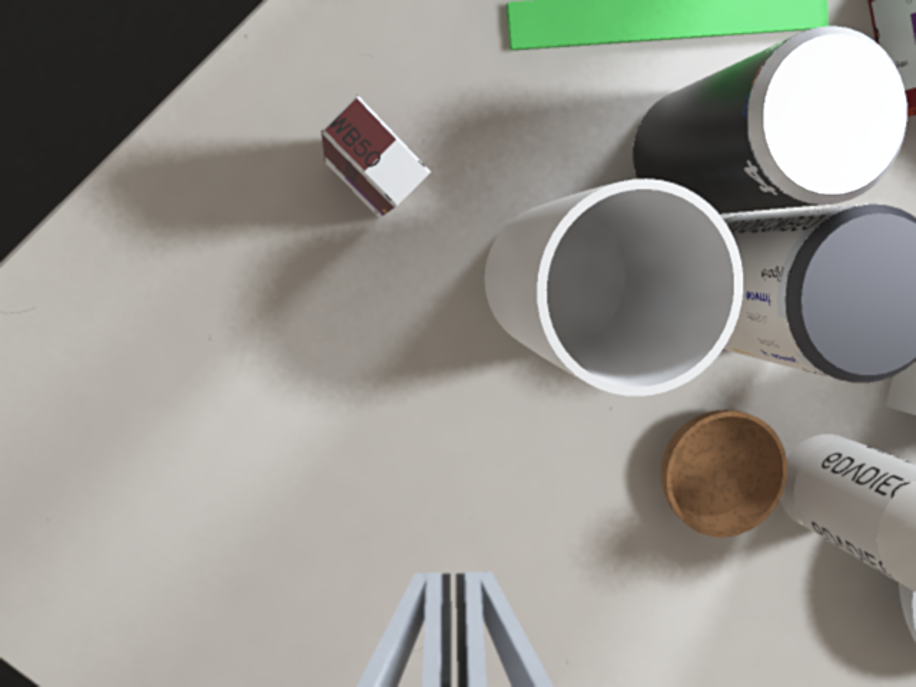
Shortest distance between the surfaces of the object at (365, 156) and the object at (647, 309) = 5.0 cm
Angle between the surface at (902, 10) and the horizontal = 90 degrees
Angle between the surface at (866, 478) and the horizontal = 90 degrees
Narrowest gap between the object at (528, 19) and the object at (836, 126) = 2.6 cm
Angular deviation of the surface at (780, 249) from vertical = 0 degrees
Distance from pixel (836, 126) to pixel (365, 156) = 17.7 cm
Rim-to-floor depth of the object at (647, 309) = 10.8 cm
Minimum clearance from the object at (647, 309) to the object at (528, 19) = 7.7 cm
